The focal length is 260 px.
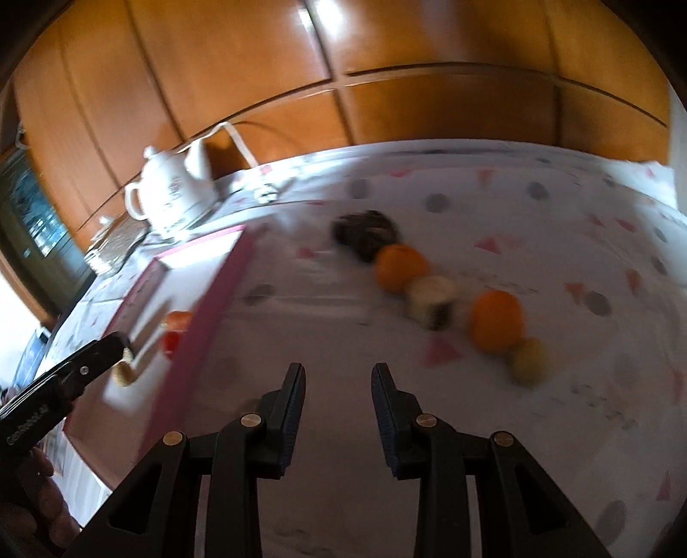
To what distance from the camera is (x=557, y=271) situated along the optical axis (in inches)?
6.76

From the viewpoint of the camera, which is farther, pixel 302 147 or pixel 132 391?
pixel 302 147

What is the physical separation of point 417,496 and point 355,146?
0.469 m

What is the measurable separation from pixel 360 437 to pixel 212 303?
16.9 cm

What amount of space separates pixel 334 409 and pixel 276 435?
0.274 ft

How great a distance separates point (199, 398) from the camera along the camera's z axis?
0.174 m

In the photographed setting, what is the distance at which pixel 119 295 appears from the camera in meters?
0.377

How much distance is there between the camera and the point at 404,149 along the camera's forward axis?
381 millimetres

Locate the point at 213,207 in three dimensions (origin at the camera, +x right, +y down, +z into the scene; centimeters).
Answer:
(-24.2, -18.0, 45.3)

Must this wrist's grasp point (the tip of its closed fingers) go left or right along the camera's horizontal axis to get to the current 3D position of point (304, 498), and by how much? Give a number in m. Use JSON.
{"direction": "left", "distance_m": 0.019}

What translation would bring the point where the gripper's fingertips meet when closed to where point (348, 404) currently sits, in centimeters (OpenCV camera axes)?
(0.6, 2.6, 2.1)

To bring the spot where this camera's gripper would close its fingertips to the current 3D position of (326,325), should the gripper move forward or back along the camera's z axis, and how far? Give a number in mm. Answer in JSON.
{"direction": "forward", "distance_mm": 66}

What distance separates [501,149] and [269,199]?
39.2cm

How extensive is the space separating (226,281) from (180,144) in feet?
1.606

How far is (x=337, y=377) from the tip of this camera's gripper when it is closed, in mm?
38

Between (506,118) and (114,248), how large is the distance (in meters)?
0.876

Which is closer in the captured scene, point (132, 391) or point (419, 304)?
point (419, 304)

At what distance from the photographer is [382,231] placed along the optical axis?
0.218 metres

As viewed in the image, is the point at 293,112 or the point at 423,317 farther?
the point at 293,112

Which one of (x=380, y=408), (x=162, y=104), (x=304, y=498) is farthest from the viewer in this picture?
(x=162, y=104)

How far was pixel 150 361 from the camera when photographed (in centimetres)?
21.7

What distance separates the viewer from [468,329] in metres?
0.165

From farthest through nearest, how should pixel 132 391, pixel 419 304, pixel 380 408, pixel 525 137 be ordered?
pixel 525 137 > pixel 132 391 > pixel 419 304 > pixel 380 408

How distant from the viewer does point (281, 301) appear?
0.226m

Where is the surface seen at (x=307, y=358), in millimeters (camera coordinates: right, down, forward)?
(-21, 41, 180)

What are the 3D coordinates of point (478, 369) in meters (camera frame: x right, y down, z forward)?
(0.087, 0.043, 0.143)

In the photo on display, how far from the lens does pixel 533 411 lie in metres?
0.112
